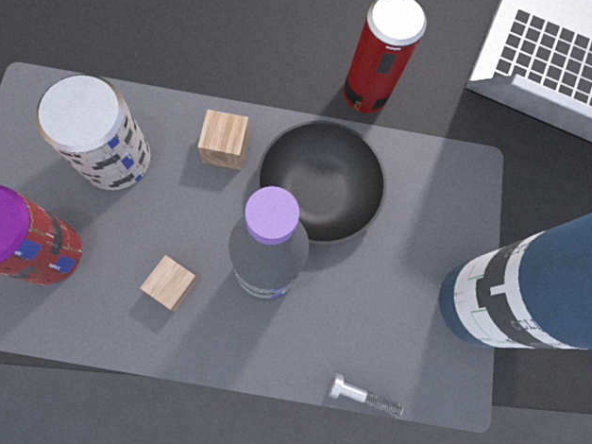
How far does pixel (372, 161) lie from the point of view of this shot, in mm? 498 millimeters
Depth reading at the bottle at (268, 245), in mm? 279 millimeters
Please report the distance between the lens and the bolt at (362, 396). I need it in mm. 446 millimeters
Camera distance of pixel (469, 322), in mm? 433 millimeters
